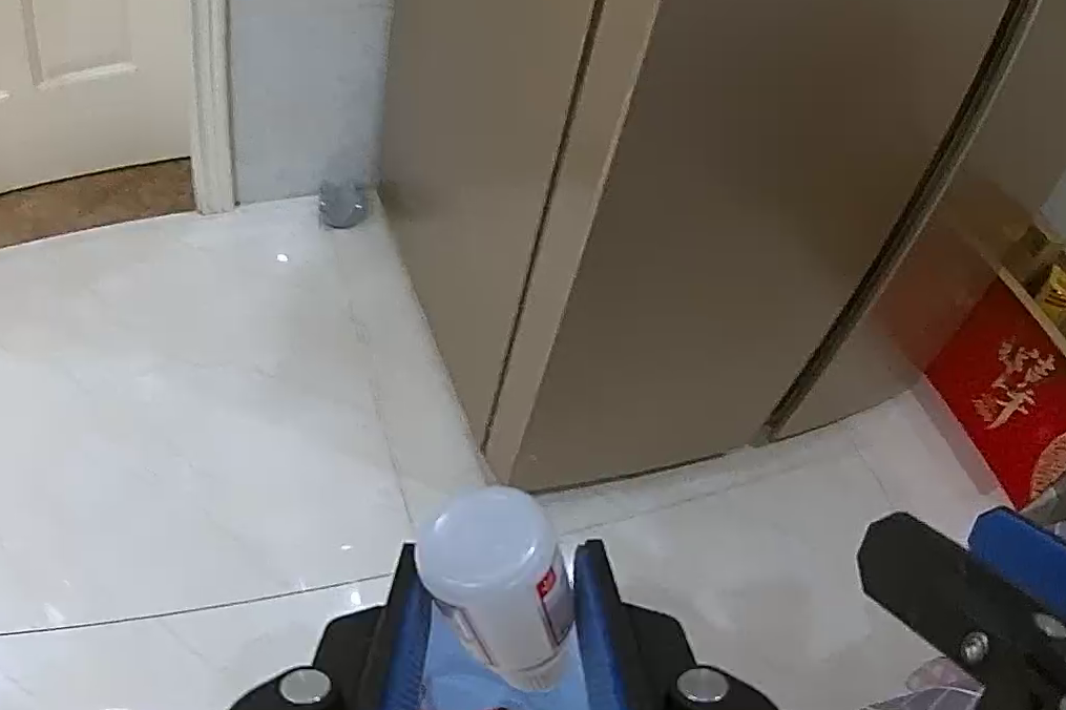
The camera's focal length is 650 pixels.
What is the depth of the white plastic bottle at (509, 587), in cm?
11.5
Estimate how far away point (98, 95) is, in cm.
106.5
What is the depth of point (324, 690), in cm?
7.6
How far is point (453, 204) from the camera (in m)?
0.81
